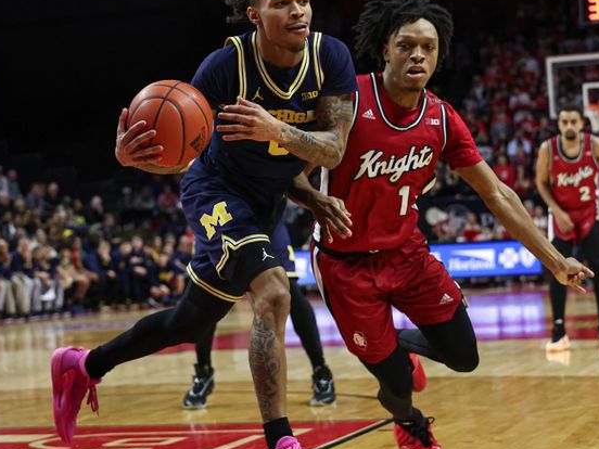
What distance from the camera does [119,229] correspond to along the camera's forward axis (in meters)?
23.6

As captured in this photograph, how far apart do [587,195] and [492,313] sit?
4677 millimetres

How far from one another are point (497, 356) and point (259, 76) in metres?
4.67

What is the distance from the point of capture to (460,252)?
1937 cm

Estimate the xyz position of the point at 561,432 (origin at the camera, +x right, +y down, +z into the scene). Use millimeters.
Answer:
(1159, 919, 5031)

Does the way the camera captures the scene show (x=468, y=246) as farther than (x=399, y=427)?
Yes

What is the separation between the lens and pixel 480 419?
5574mm

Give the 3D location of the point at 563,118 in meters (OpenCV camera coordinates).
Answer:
(2.07, -0.83, 8.88)

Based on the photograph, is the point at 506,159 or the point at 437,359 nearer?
the point at 437,359

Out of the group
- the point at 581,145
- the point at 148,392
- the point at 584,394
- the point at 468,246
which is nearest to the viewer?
the point at 584,394

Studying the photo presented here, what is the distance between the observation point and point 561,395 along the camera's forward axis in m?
6.22

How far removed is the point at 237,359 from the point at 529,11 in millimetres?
20546

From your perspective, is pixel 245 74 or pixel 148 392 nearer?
pixel 245 74

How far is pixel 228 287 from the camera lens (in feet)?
14.7

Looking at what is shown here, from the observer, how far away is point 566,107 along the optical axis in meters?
8.92

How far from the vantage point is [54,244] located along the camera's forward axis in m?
20.0

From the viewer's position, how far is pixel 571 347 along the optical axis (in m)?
8.90

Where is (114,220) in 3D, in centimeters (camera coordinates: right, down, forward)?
(-386, -8, 2362)

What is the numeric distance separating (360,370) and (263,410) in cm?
401

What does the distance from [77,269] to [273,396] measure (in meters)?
15.9

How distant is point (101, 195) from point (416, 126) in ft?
73.7

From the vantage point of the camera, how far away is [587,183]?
8.79 meters

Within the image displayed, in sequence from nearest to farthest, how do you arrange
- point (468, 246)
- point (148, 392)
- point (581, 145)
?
point (148, 392)
point (581, 145)
point (468, 246)
